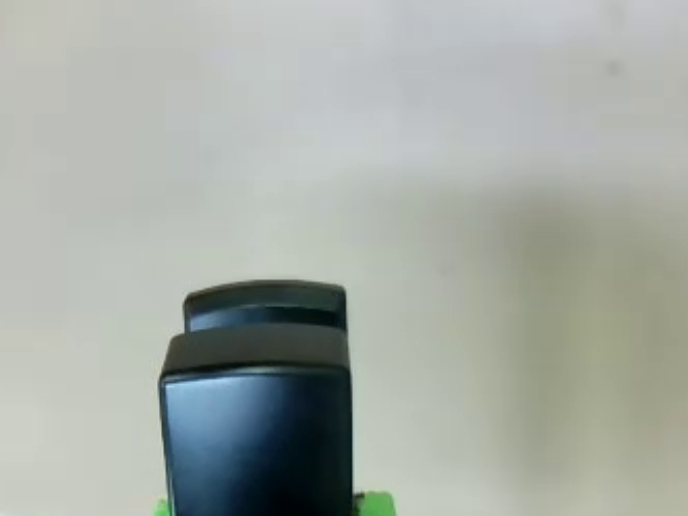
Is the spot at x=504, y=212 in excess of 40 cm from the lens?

no

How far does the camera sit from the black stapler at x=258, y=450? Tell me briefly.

The black stapler at x=258, y=450 lies at roughly 10.7 cm from the camera.

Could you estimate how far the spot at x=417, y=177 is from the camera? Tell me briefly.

Seen from the camera, the spot at x=417, y=177 lies at a depth of 30.4 cm.

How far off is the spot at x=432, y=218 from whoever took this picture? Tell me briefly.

Along the camera's viewing axis, the spot at x=432, y=218 is 30.7 cm out.

